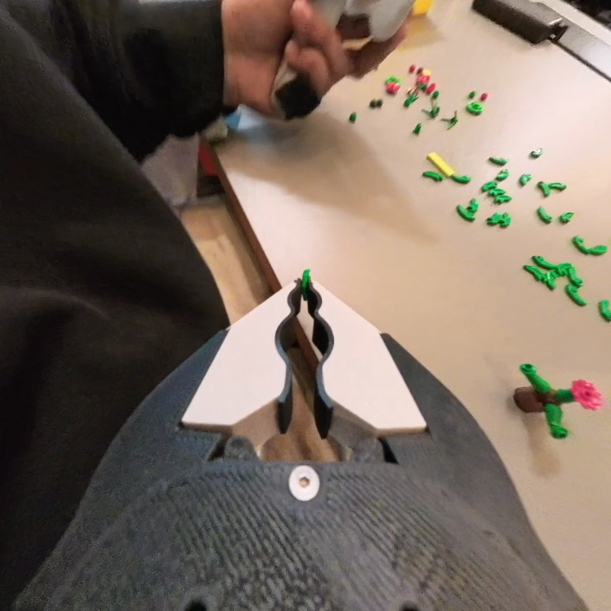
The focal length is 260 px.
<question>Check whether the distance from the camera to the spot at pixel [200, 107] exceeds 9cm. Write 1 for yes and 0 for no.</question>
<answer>1</answer>
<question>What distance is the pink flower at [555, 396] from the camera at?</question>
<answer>Approx. 14.6cm</answer>
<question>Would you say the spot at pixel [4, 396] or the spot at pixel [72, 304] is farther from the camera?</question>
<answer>The spot at pixel [72, 304]</answer>
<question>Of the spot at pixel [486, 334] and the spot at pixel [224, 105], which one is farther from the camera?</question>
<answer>The spot at pixel [224, 105]</answer>
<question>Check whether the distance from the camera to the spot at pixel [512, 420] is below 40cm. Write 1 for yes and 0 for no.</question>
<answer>1</answer>
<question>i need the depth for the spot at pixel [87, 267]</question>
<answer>Approx. 11.0cm</answer>
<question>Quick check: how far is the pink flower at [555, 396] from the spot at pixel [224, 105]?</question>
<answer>Approx. 31.8cm</answer>
